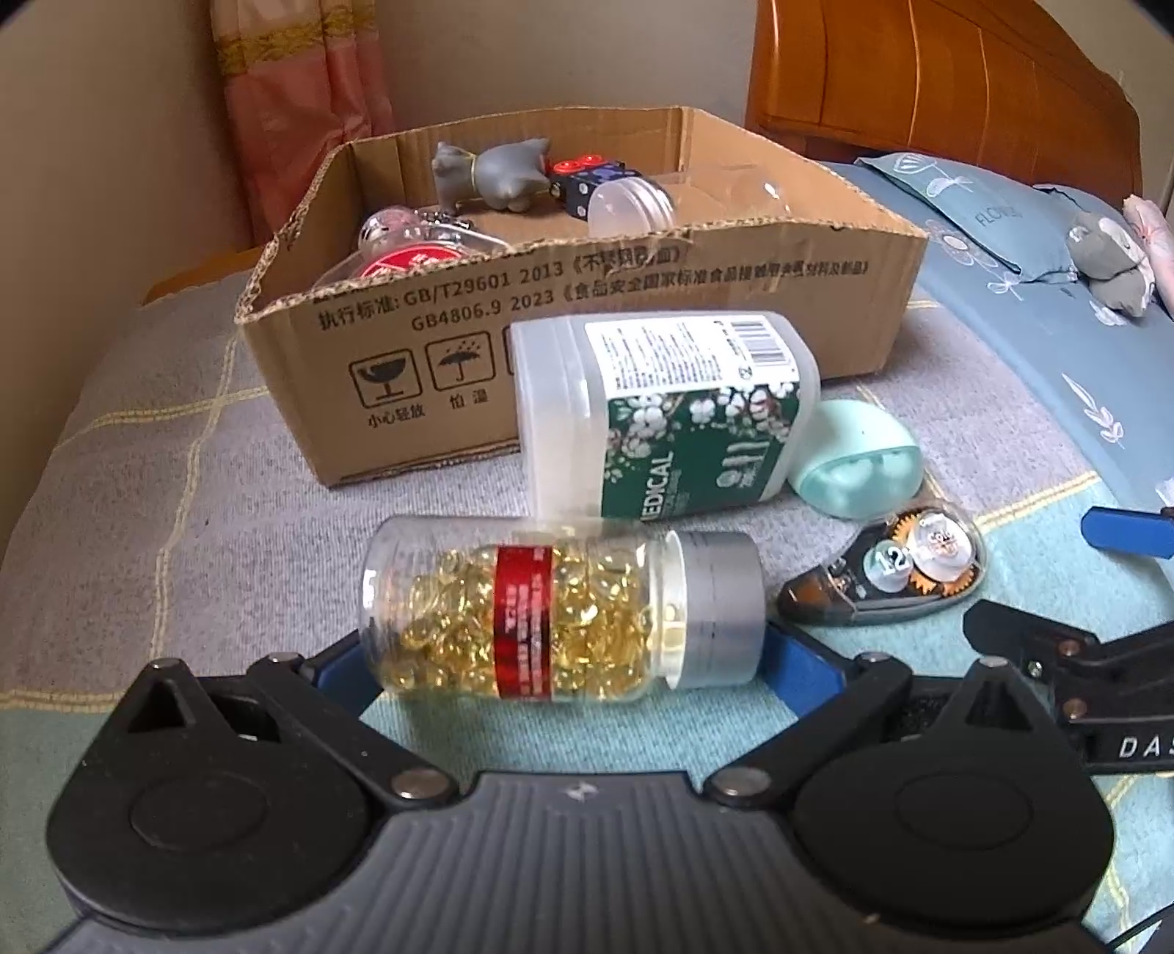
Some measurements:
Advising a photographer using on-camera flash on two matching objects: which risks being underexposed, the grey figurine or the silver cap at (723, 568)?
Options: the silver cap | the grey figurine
the grey figurine
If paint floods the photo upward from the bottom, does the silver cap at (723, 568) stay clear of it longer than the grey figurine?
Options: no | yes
no
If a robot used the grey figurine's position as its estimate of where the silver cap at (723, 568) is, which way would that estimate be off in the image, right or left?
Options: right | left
left
